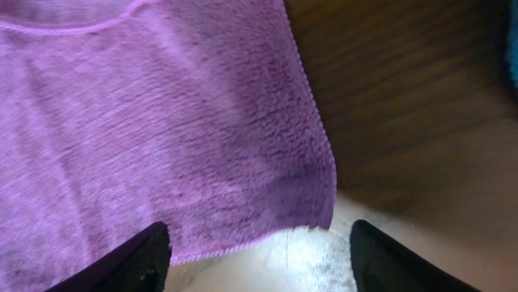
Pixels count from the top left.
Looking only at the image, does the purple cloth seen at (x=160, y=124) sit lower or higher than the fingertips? Higher
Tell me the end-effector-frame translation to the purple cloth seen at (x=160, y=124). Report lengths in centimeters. Left: 5 cm, up: 3 cm and forward: 5 cm
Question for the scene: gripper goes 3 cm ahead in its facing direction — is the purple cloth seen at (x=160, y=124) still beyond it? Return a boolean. True
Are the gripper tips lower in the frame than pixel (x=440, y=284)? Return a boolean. False
